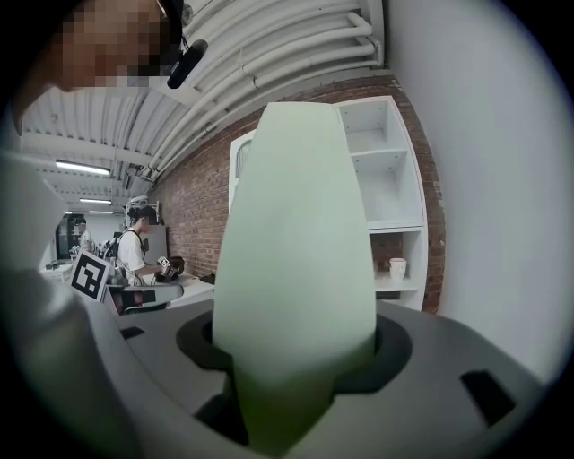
In the depth comparison of pixel <199, 249> and the white cup seen at <396, 266>, the closer one is the white cup seen at <396, 266>.
Going straight from the white cup seen at <396, 266> to pixel <204, 197> covers 189.1 cm.
Between pixel <283, 193> and pixel <227, 116>, the greater distance from the camera belongs to pixel <227, 116>.
The distance from the camera to pixel <357, 131> is 69.9 cm.
Measured in 3D, the distance from pixel <332, 194> to pixel <340, 176> is 1.5 cm.
From the camera, pixel <204, 197> is more distant than pixel <340, 176> by 140.4 cm.
The distance between the lens and pixel <332, 194> is 6.6 cm.
